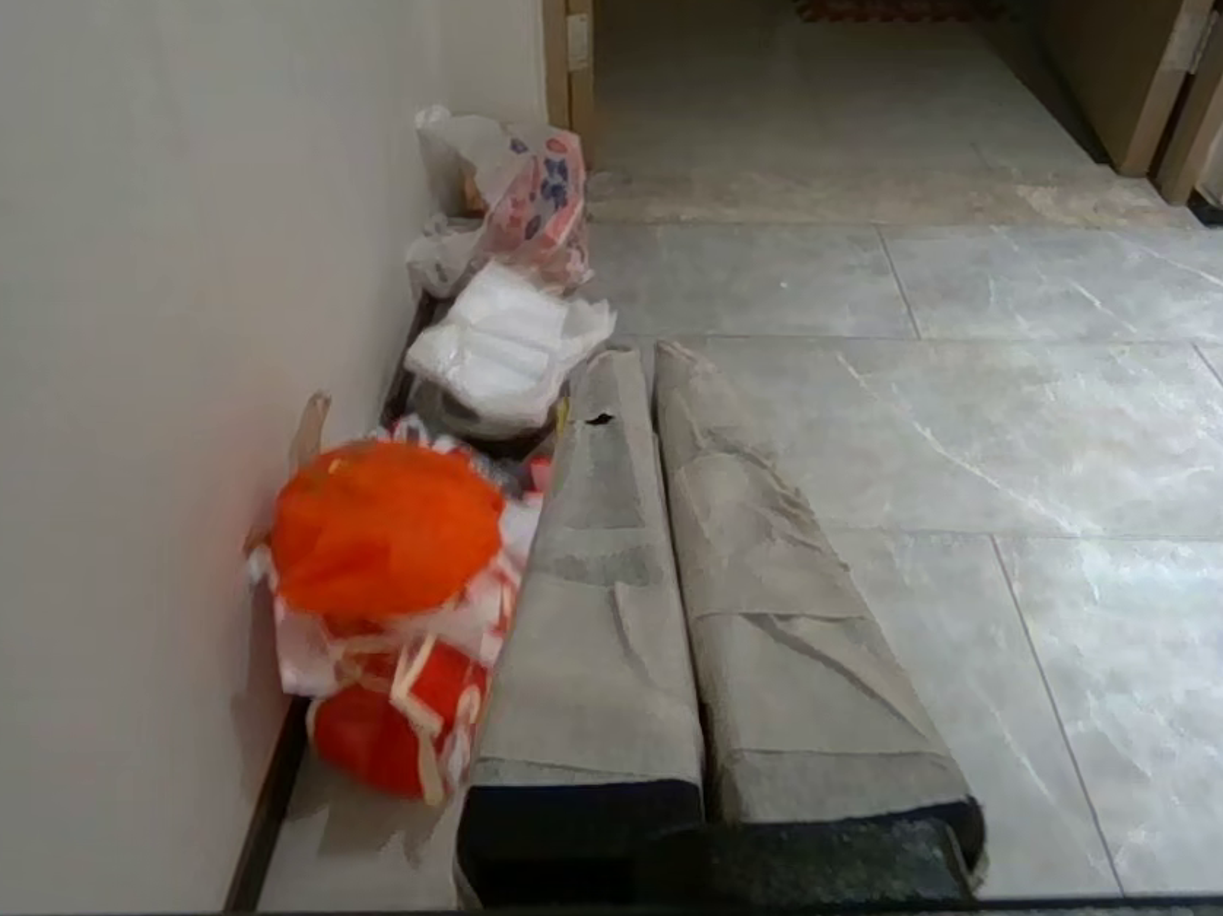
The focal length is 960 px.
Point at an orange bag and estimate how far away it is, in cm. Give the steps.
Pixel: (384, 522)
Endpoints: (270, 535), (498, 523)
Size in the image = sqrt((498 - 270)^2 + (535 - 523)^2) = 228 px
Physical size: about 19.1 cm
Distance from the camera = focal length * physical size / size in the image = 960 * 19.1 / 228 = 80.4 cm
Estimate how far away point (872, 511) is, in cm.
117.8
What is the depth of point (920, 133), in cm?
203.5
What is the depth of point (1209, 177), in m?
1.680
